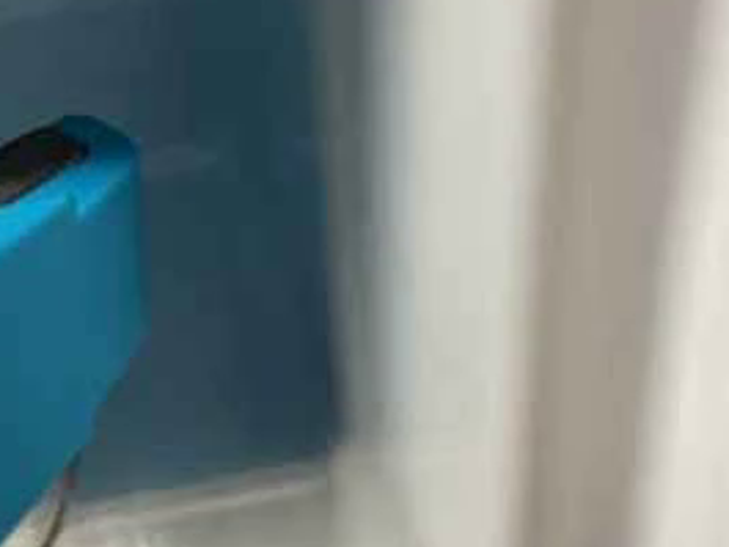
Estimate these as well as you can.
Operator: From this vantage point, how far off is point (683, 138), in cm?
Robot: 11.1 centimetres
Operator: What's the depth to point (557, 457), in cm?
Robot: 13.7 centimetres
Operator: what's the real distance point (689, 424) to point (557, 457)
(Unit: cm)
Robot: 1.9 centimetres
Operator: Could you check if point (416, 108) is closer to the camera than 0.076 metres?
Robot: nope
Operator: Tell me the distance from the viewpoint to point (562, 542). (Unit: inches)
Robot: 5.7 inches
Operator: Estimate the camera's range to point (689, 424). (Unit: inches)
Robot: 4.8 inches
